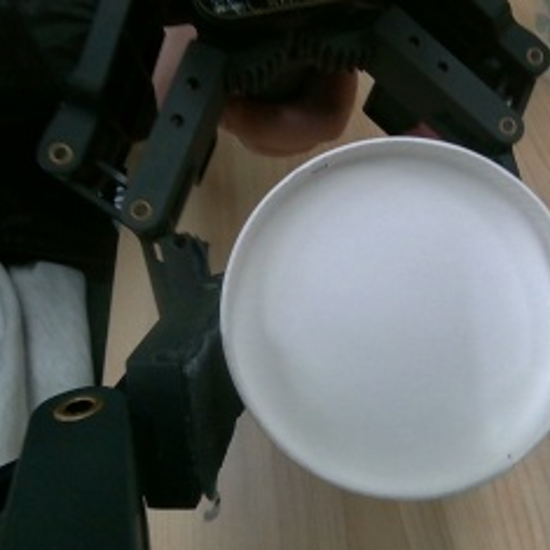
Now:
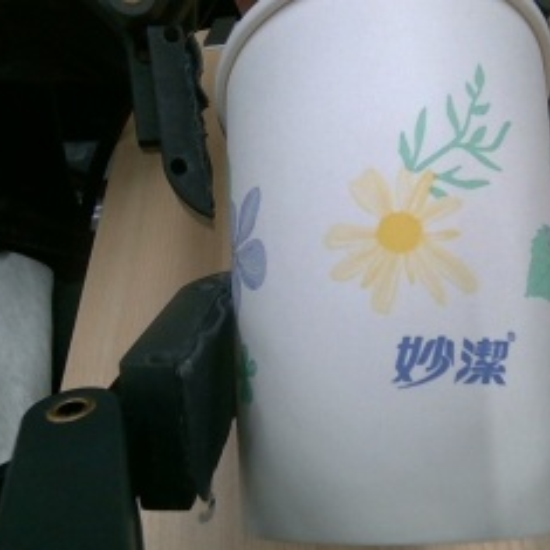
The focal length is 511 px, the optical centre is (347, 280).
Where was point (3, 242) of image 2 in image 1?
[32, 254]
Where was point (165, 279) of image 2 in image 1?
hidden
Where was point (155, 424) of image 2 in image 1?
on the gripper
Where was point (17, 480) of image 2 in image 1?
on the gripper
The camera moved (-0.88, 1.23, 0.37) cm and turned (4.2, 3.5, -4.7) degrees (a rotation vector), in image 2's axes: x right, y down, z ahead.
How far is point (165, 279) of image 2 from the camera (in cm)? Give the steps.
Match in image 1: hidden, so can't triangulate
Depth by eye ~ 27.6 cm
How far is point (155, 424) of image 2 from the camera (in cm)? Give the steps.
Match in image 1: it moves with the camera, so can't triangulate
Depth by eye ~ 6.7 cm
